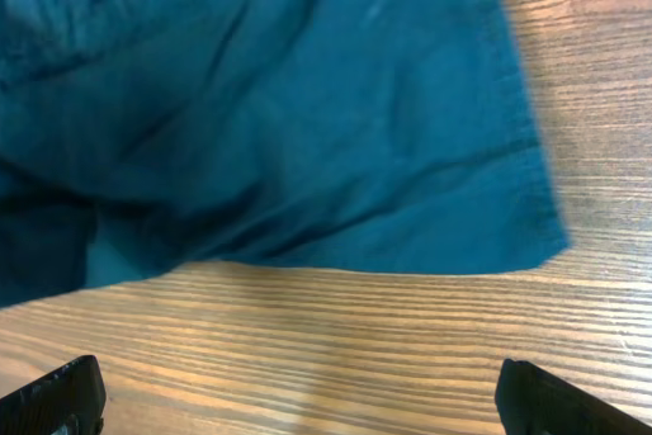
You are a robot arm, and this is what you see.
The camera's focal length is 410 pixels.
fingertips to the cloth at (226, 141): 18.8 cm
